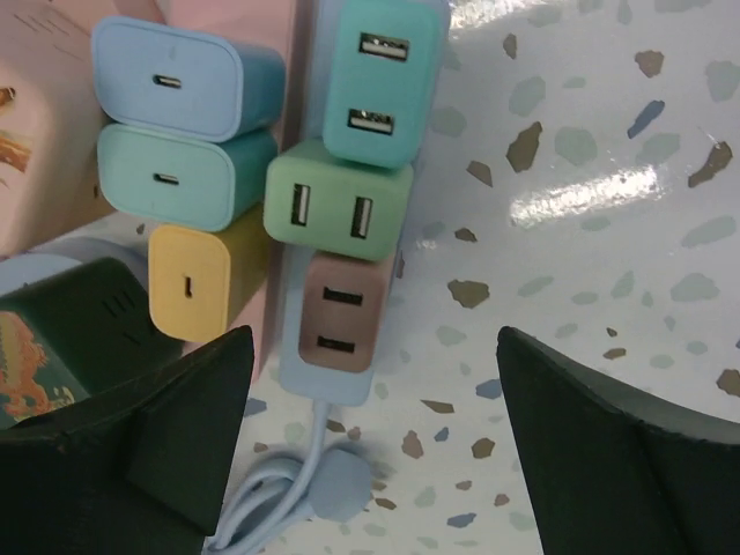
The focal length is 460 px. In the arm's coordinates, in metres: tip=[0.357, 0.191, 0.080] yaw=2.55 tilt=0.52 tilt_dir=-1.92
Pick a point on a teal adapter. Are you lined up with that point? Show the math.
Teal adapter: pixel (193, 184)
Going straight down, the gripper lands at: (374, 339)
Error right in the image ≈ -0.054 m
Error up in the image ≈ 0.049 m
Image right, in the arm's axes = (cos(yaw), sin(yaw)) = (cos(2.55), sin(2.55)) = (-0.830, 0.558)
Image up, in the arm's axes = (-sin(yaw), cos(yaw)) = (-0.558, -0.830)
Move = error right × image right + error up × image up = -0.054 × (-0.830, 0.558) + 0.049 × (-0.558, -0.830) = (0.017, -0.071) m
Target = tip + move = (0.357, 0.191) + (0.017, -0.071) = (0.374, 0.120) m
Length of the move = √(0.017² + (-0.071)²) = 0.073 m
Lined up (within 0.02 m)? 0.073 ≥ 0.02, so no
